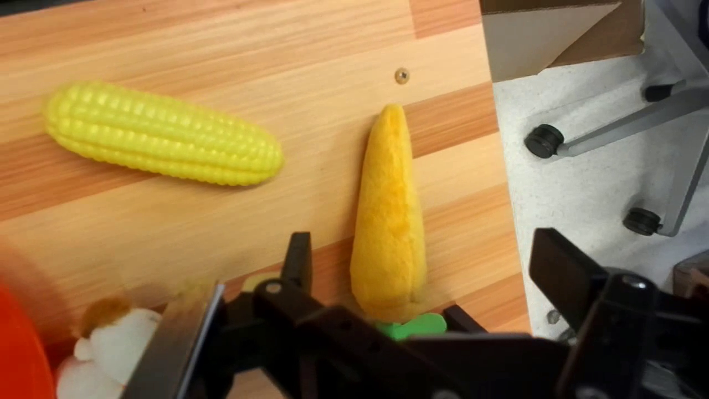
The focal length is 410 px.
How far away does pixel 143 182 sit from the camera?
18.5cm

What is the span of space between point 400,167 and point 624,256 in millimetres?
1077

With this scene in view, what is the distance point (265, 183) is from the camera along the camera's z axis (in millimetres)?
201

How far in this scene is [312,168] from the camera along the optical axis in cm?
20.6

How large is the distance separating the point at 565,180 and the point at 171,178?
36.20 inches

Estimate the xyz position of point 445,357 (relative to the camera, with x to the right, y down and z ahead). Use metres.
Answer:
(0.020, 0.034, 0.087)

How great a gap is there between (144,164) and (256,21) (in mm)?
81

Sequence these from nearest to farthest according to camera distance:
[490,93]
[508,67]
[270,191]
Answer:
[270,191], [490,93], [508,67]

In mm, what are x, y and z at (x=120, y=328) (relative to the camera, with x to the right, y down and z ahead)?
(-94, 52, 165)

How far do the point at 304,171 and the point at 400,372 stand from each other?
0.14 metres

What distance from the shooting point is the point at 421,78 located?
21.3 centimetres

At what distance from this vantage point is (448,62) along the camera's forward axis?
0.708ft

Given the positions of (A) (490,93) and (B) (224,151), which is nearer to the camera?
(B) (224,151)

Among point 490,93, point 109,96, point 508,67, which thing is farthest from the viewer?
point 508,67

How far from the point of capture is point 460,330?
0.22 metres

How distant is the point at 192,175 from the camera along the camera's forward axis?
17.0 centimetres

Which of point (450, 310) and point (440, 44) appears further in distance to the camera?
point (450, 310)

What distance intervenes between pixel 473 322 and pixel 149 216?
0.568ft

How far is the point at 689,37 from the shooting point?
0.80 m

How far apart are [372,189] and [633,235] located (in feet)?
3.55

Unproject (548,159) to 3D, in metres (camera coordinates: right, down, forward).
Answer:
(0.427, -0.088, 0.890)

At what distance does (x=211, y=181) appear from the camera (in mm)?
175

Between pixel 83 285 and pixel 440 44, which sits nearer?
pixel 83 285
